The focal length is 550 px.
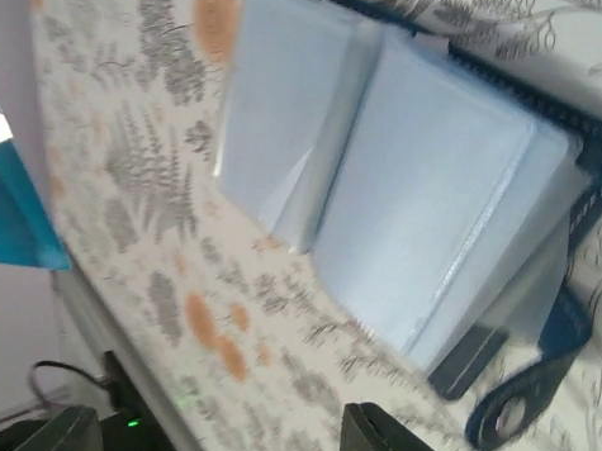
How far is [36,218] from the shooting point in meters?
0.139

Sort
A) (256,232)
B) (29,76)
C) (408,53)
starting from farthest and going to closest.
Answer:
(29,76), (256,232), (408,53)

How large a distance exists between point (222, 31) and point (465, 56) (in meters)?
0.135

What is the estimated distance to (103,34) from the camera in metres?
0.379

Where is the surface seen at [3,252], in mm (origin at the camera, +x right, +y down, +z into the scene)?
(-87, 8, 148)

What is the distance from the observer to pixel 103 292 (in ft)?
1.771

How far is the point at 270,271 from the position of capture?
280mm

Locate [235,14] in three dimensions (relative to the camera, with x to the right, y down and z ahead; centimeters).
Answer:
(-3.1, -9.7, 25.2)

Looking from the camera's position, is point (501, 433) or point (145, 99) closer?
point (501, 433)

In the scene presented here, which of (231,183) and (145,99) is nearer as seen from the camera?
(231,183)

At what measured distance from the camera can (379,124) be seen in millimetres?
179

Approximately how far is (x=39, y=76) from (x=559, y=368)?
21.57 inches

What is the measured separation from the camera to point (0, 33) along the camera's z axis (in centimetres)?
53.6

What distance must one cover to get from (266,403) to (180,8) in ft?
0.746

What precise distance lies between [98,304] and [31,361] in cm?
28.6

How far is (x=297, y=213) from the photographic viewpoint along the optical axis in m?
0.222

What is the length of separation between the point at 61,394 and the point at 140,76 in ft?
2.030

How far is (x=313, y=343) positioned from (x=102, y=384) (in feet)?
1.282

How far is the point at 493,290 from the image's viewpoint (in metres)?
0.164

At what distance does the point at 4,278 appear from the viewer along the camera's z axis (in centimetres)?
66.7

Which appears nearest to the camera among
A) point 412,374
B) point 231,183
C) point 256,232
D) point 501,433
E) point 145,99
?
point 501,433

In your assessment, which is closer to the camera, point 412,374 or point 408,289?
point 408,289

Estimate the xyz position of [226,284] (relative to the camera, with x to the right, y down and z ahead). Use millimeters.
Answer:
(-45, 35, 322)
